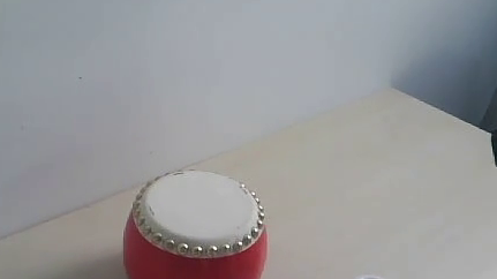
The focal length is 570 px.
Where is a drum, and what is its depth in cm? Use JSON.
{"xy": [194, 234], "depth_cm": 50.1}
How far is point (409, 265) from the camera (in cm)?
65.5
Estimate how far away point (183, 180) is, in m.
0.57
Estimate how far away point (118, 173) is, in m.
0.69
